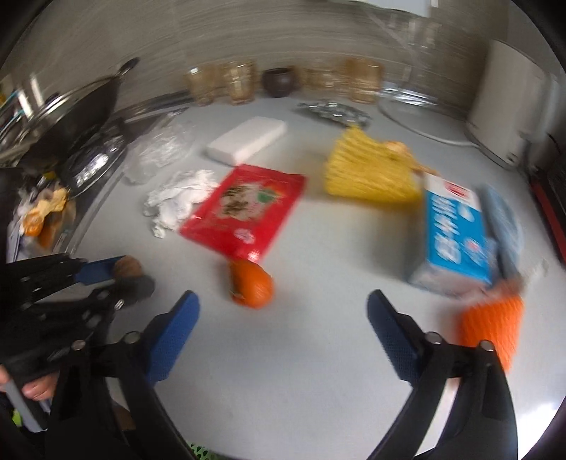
width of the small orange @ [252, 285] (inches)?
1 inch
I'd like to know the distance between the red snack wrapper @ [238, 222] and the white foam block @ [256, 133]. I need it in inches.
6 inches
what is distance of the small orange @ [252, 285] to the camera
I need it in inches.
6 inches
distance from camera to the white foam block @ [256, 133] (inches)?
11 inches
